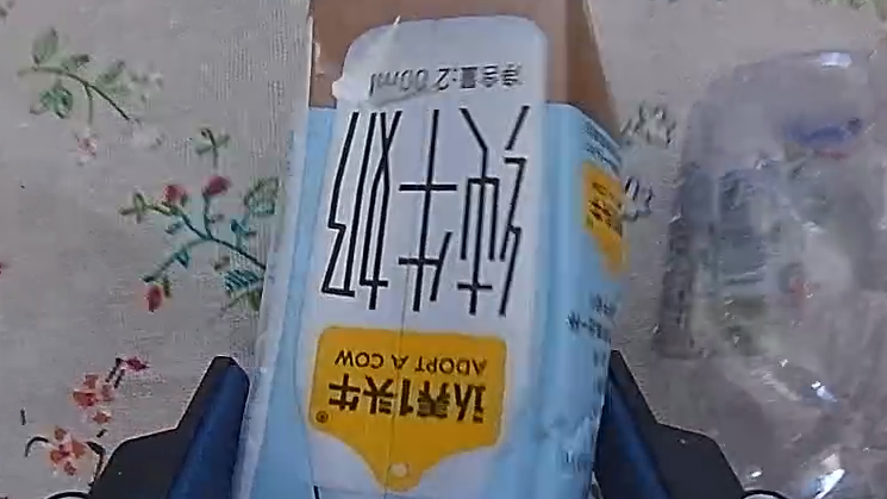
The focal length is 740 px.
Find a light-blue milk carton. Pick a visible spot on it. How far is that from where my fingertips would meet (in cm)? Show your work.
Where the fingertips would meet: at (418, 384), depth ≈ 13.1 cm
Light-blue milk carton: at (450, 255), depth ≈ 10.1 cm
Forward = object depth - fingertip depth = 10.1 - 13.1 = -3.0 cm
Right of the fingertips ≈ 0.4 cm
Down from the fingertips ≈ -2.6 cm
Straight-line distance = √(forward² + right² + down²) = √((-3.0)² + 0.4² + (-2.6)²) = 4.0 cm
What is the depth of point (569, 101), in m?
0.104
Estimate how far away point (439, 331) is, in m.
0.098
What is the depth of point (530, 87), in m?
0.106
